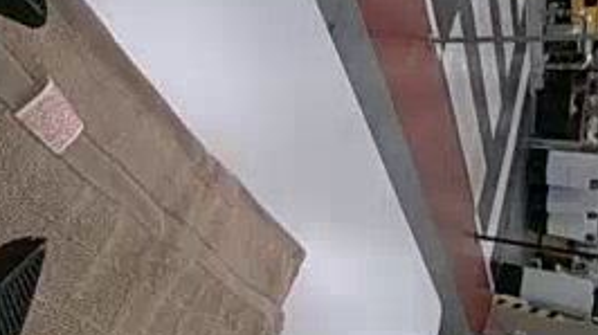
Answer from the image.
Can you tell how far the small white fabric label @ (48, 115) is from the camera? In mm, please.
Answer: 220 millimeters.
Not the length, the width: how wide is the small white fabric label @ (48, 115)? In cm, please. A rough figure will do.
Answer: 3 centimeters.
